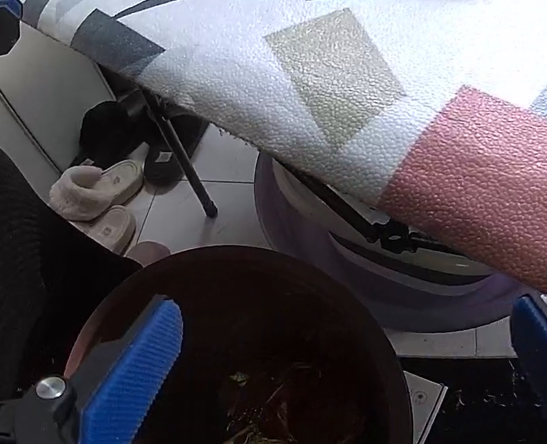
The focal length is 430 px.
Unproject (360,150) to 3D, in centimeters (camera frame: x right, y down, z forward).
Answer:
(3.4, -2.8, 16.5)

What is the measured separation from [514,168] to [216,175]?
0.727m

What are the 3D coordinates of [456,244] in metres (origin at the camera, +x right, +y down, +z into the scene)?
(0.066, 0.009, 0.145)

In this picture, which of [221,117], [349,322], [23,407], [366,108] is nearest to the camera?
[23,407]

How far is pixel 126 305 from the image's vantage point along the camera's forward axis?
333mm

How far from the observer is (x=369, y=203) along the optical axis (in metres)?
0.164

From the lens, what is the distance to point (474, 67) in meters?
0.172

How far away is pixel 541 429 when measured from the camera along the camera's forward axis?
1.562ft

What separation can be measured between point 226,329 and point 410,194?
30.2 centimetres

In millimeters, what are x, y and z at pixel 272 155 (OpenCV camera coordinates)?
(-1, -29, 189)

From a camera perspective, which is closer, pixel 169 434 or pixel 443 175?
pixel 443 175

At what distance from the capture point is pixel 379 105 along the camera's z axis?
0.171 m

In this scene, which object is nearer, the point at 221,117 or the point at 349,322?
the point at 221,117

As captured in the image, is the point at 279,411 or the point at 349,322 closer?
the point at 349,322

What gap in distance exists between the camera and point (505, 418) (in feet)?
1.640

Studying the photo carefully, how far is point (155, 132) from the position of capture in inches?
36.32

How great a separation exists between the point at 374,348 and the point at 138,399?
0.715 feet

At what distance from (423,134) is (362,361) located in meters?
0.205

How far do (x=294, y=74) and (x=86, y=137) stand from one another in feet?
2.851

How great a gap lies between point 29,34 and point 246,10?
2.450 feet

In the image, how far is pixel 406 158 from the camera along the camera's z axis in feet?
0.514

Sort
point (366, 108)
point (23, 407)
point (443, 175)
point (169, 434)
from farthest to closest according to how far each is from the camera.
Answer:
point (169, 434) → point (366, 108) → point (443, 175) → point (23, 407)

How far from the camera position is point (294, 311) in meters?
0.369
